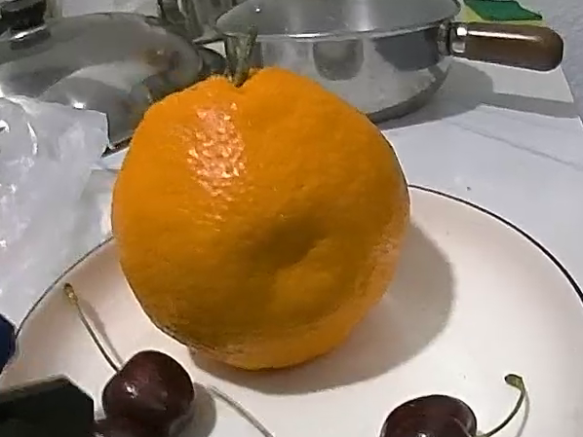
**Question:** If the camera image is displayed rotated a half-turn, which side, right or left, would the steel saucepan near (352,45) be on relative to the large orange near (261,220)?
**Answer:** left

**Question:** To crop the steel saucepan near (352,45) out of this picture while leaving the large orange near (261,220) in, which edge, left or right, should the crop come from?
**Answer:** right

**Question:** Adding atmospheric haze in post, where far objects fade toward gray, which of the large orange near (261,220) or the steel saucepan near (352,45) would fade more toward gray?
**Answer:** the steel saucepan

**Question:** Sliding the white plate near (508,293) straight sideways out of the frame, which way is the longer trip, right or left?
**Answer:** left

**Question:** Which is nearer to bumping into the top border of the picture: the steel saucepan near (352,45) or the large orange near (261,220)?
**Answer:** the steel saucepan

